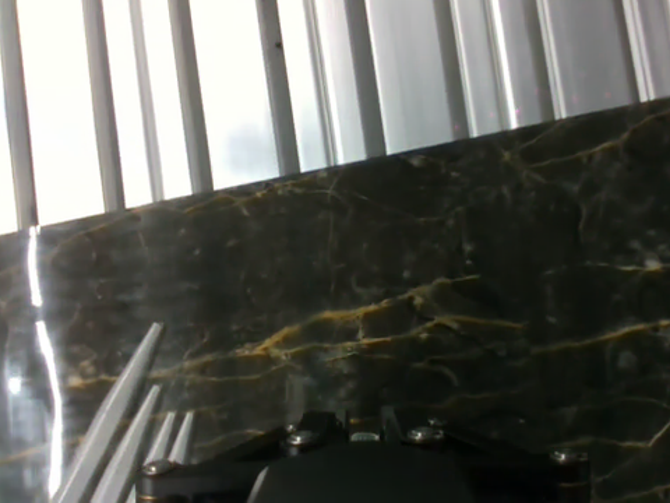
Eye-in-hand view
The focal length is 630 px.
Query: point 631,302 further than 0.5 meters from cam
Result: no
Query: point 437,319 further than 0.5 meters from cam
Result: no
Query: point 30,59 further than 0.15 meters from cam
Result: yes
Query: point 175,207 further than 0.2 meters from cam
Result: yes
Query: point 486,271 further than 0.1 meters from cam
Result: yes
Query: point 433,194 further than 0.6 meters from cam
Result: no
